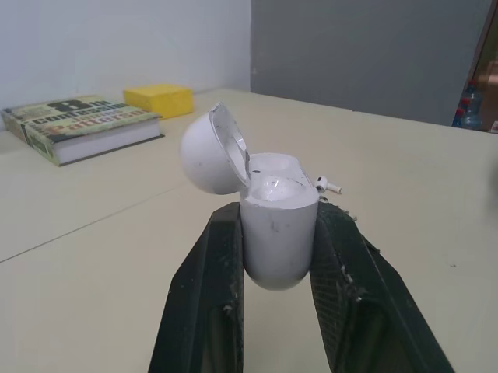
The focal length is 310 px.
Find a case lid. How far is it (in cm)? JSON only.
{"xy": [213, 151], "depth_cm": 7.1}
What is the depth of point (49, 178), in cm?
35.5
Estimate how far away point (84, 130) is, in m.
0.41
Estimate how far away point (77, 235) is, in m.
0.26
